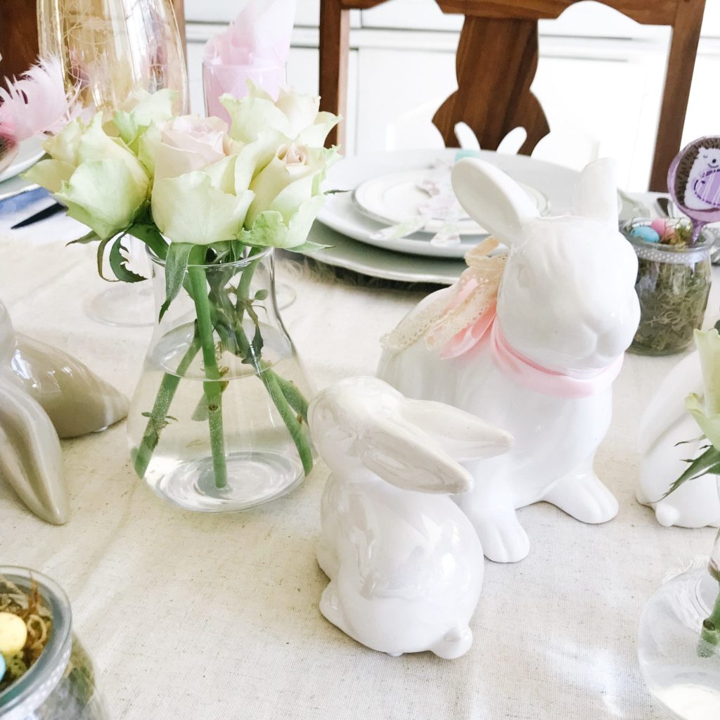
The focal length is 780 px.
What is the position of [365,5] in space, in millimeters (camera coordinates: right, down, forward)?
(9, -513, 1133)

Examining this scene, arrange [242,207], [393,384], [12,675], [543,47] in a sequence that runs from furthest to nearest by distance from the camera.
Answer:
1. [543,47]
2. [393,384]
3. [242,207]
4. [12,675]

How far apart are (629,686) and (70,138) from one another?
420 millimetres

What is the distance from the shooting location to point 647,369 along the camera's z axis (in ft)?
2.34

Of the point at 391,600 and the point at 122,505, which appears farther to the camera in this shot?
the point at 122,505

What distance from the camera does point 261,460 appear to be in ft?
1.80

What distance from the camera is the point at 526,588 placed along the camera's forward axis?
1.61ft

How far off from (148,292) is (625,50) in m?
1.50

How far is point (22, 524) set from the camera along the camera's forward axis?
543mm

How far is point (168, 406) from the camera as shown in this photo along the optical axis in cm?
52

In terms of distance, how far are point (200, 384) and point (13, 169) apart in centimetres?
57

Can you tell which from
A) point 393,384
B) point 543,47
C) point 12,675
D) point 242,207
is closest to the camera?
point 12,675

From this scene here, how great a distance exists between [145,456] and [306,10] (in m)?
1.69

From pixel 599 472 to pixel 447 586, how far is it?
0.71 ft

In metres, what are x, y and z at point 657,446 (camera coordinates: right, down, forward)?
(0.20, 0.06, 0.54)

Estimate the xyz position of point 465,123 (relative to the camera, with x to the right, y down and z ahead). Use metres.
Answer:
(0.16, -0.36, 1.20)

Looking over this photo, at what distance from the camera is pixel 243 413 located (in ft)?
1.72

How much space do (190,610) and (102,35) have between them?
50 cm

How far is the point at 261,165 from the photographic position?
1.41 feet

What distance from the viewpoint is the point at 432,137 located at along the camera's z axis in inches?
81.6

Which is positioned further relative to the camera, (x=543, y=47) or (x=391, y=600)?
(x=543, y=47)

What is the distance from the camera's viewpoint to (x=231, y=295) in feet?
1.62

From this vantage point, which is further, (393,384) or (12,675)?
(393,384)
